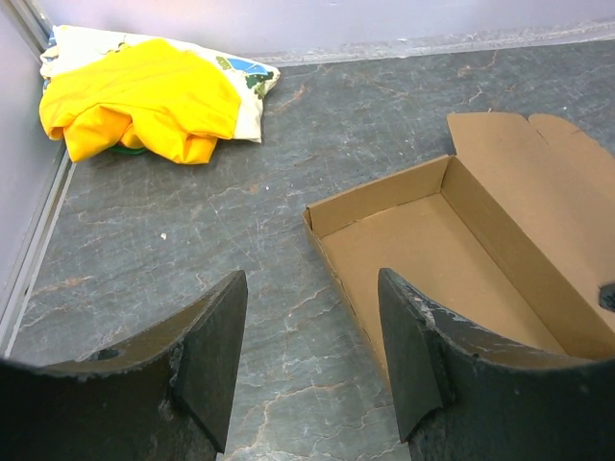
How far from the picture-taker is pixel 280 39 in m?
0.62

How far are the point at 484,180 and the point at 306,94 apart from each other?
0.31m

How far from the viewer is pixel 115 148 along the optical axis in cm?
54.4

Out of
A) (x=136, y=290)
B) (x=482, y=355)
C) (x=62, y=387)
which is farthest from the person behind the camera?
(x=136, y=290)

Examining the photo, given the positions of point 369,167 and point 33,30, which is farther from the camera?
point 33,30

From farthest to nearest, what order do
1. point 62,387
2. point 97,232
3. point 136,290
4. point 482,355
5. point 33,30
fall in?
point 33,30, point 97,232, point 136,290, point 482,355, point 62,387

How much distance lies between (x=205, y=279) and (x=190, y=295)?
0.079 feet

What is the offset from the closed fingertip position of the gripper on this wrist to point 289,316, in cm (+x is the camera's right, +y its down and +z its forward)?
(-2.3, 7.3, 25.2)

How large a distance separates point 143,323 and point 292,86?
0.42 m

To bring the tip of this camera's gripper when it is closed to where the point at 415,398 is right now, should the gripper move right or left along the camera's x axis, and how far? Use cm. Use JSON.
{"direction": "right", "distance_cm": 2.8}

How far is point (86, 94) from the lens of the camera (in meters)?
0.48

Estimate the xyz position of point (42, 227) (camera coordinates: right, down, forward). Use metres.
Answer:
(-0.366, -0.004, 0.502)

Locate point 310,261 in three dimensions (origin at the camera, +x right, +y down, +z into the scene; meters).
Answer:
(-0.003, 0.037, 0.435)

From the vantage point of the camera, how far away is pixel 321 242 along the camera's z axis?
17.53 inches

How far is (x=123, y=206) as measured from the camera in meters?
0.49

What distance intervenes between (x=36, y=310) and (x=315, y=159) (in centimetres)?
38.2

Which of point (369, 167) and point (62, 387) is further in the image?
point (369, 167)

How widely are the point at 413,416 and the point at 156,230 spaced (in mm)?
439

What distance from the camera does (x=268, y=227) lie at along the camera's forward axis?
0.47 meters

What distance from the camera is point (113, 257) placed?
1.485 feet

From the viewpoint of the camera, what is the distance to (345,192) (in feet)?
1.35

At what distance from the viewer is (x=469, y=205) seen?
0.44m

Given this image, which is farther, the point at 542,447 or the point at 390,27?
the point at 390,27

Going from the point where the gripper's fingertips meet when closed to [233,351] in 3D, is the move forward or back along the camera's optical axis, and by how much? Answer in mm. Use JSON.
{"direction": "back", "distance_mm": 27}

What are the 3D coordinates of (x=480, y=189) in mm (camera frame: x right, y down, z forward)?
(185, -45, 413)

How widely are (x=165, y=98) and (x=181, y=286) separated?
23.7 cm

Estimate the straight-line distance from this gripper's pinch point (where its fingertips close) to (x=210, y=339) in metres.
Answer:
0.06
